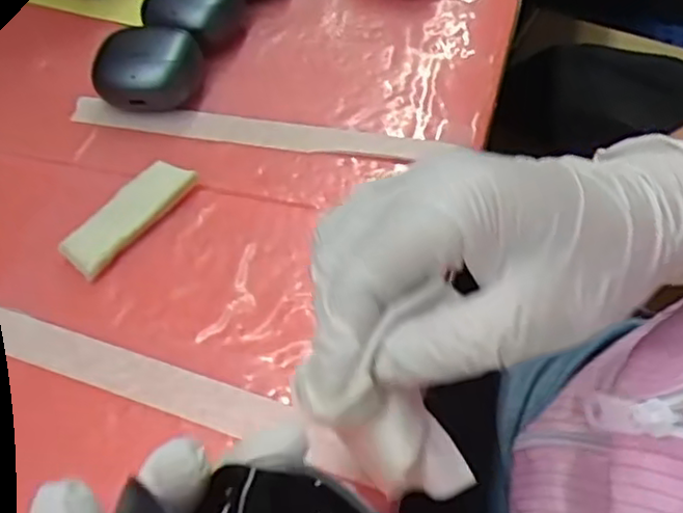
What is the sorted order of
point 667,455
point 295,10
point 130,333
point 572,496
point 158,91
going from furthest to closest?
point 295,10 → point 158,91 → point 130,333 → point 572,496 → point 667,455

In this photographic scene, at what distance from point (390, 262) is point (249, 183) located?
0.169 meters

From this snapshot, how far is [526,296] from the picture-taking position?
0.648ft

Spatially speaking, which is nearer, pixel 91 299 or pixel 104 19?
pixel 91 299

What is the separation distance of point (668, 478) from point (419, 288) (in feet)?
0.277

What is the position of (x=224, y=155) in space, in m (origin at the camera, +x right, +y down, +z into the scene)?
(-0.060, -0.052, 0.365)

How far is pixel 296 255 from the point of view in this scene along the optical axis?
0.320 m

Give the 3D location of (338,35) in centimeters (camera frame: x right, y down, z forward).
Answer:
(-0.2, -12.9, 41.3)

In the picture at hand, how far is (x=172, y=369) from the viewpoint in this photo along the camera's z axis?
0.294 meters

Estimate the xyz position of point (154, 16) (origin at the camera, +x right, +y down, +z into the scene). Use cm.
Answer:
(-10.5, -13.4, 39.4)

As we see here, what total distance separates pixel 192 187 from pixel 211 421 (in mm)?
121

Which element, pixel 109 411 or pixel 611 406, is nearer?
pixel 611 406

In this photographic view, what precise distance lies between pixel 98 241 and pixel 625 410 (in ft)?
0.765

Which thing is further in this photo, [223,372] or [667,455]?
[223,372]

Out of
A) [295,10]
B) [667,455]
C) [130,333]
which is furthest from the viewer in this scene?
[295,10]

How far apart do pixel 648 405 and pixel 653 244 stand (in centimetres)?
5.0

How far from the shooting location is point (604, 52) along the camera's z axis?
62.2 cm

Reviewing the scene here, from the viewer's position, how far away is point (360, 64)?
39.4 centimetres

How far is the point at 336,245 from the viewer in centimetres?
22.4

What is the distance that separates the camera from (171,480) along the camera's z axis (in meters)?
0.166

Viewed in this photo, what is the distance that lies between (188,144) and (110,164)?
1.61 inches

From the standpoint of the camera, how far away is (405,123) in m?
0.370

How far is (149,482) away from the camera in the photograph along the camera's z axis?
0.550 ft
